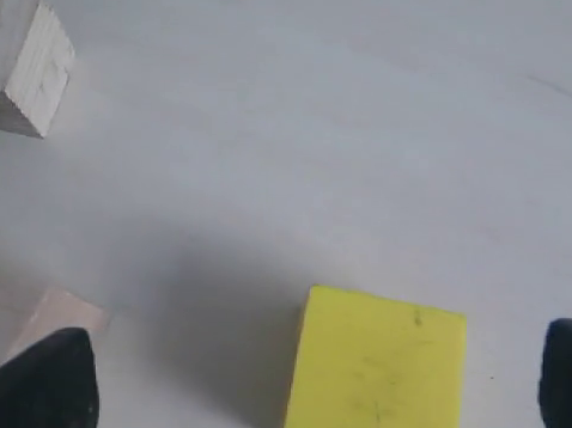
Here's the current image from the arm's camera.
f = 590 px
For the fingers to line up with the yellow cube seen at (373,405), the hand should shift 0.021 m to the right.
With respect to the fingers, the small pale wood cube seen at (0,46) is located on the left.
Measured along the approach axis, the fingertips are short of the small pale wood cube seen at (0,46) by 0.160 m.
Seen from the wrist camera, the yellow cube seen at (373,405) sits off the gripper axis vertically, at 0.065 m down.
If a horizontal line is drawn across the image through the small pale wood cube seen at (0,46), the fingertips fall below it.
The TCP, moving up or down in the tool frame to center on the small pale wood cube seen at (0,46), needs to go 0.048 m up.
